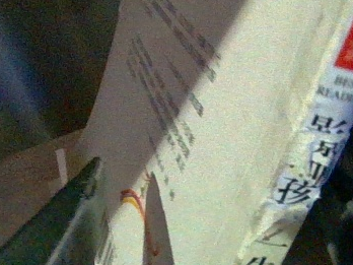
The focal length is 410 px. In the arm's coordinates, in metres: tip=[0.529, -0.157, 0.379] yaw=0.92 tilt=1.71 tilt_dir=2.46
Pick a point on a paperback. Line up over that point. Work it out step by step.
Paperback: pixel (254, 42)
Spot straight below the gripper: (207, 174)
Gap right in the picture ~ 0.015 m
Gap up in the picture ~ -0.003 m
Picture right, in the arm's axes = (cos(yaw), sin(yaw)) = (cos(0.92), sin(0.92)) = (0.606, 0.796)
Picture up, in the arm's axes = (-sin(yaw), cos(yaw)) = (-0.796, 0.606)
Move = gap right * picture right + gap up * picture up = 0.015 * (0.606, 0.796) + (-0.003) * (-0.796, 0.606) = (0.011, 0.010) m
Goal = tip + move = (0.529, -0.157) + (0.011, 0.010) = (0.540, -0.147) m
Length of the move = sqrt(0.011**2 + 0.010**2) = 0.015 m
Lined up to begin with (within 0.02 m)? 0.015 < 0.02, so yes
